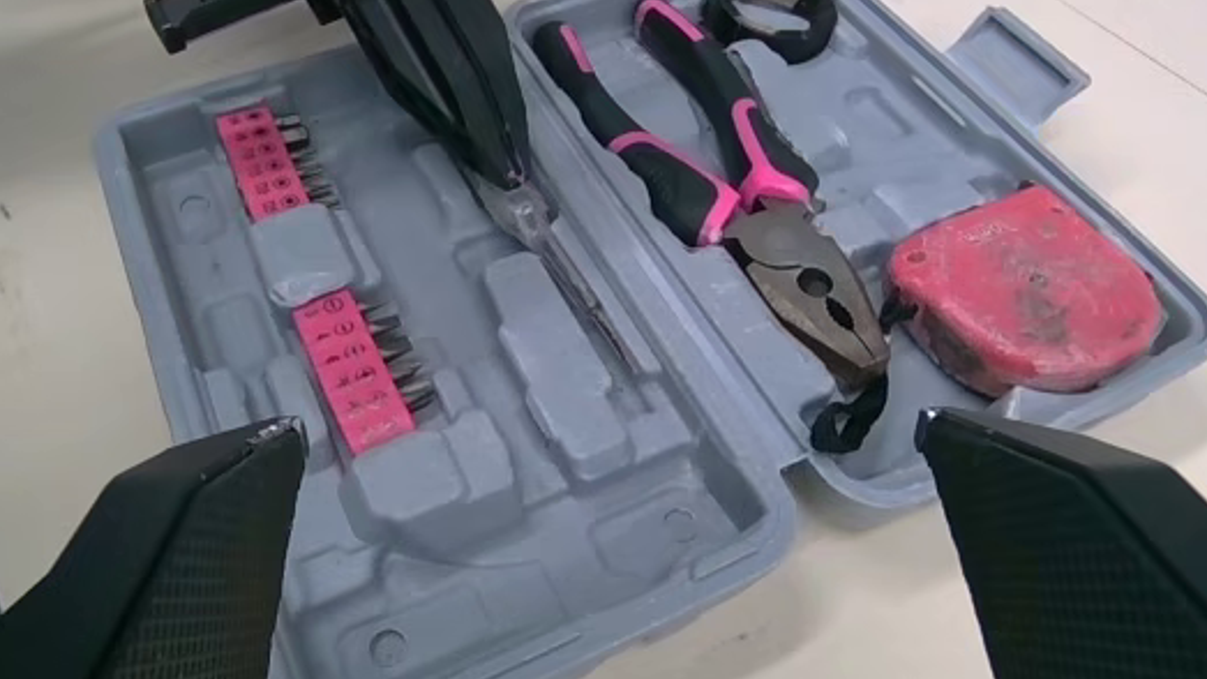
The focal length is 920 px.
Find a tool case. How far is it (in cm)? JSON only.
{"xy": [580, 495], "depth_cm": 20.9}
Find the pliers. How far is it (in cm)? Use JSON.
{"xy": [755, 211], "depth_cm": 26.0}
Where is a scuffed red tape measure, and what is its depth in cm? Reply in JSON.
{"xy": [1025, 299], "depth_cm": 23.0}
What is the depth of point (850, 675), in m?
0.192
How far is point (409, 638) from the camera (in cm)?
18.7
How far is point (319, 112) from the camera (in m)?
0.280
